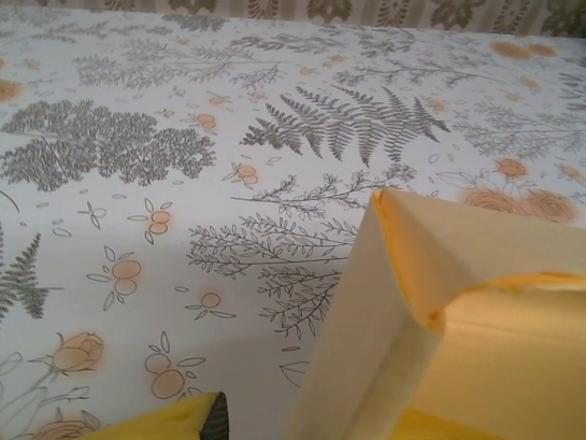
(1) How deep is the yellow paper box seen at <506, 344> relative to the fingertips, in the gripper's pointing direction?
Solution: 1.8 cm
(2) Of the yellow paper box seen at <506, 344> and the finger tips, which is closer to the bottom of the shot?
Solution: the finger tips
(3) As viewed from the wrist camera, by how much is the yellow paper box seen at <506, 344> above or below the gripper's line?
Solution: up: 0.5 cm
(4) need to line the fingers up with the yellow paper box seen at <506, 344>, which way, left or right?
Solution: right
